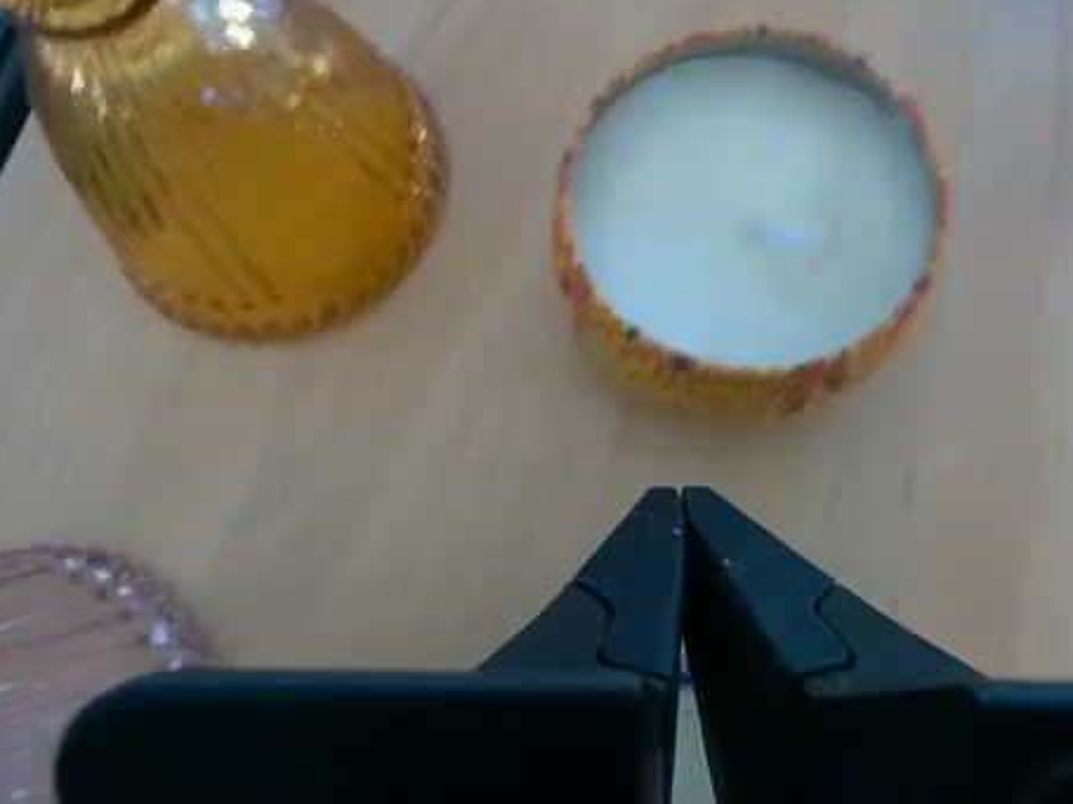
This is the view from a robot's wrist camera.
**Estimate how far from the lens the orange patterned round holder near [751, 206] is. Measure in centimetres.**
11.8 cm

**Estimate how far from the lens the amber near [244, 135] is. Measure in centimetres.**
11.3 cm

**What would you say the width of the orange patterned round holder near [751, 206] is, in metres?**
0.059 m

